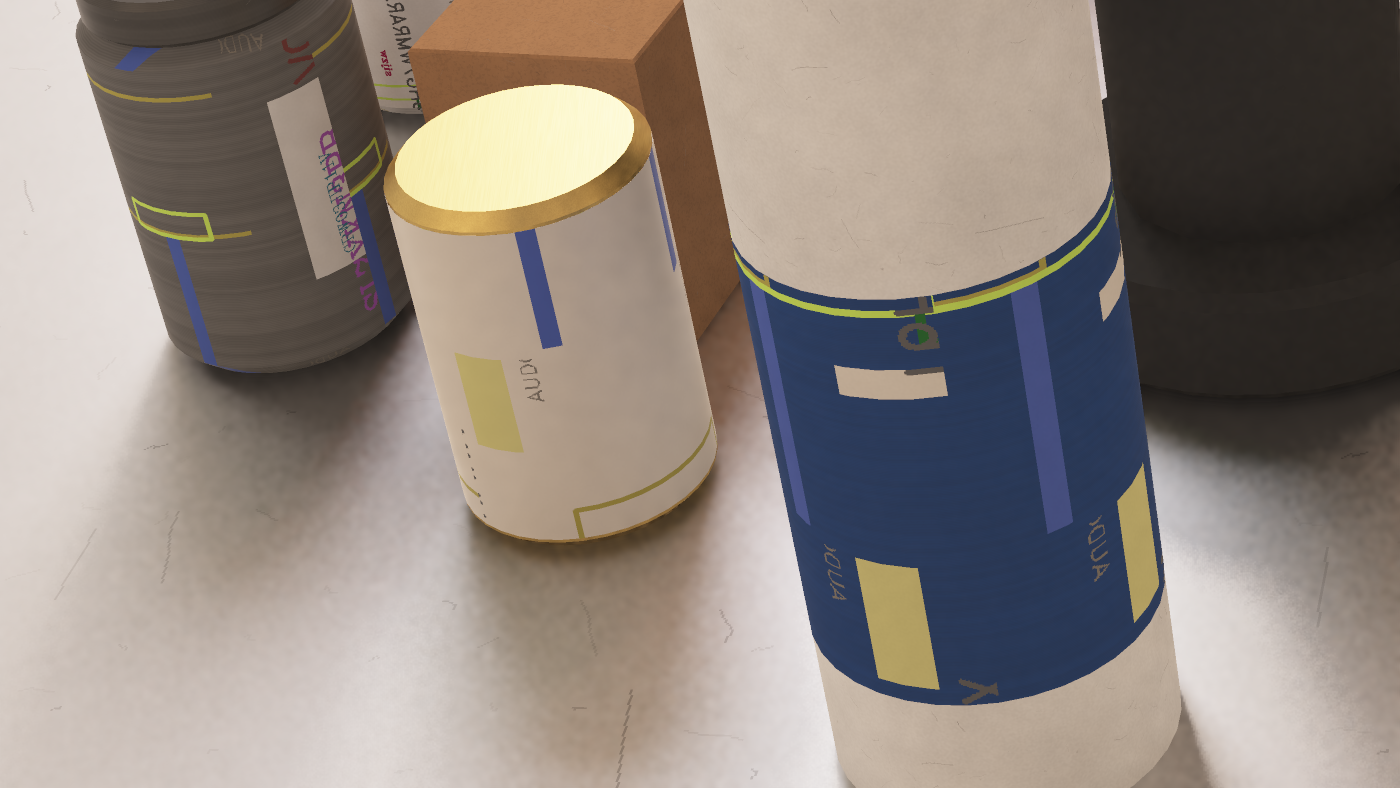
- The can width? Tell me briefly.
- Around 2.9 in, I'd say.
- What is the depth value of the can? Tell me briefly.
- Looks like 37.2 in.
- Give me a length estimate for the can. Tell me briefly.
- Approximately 5.0 in.
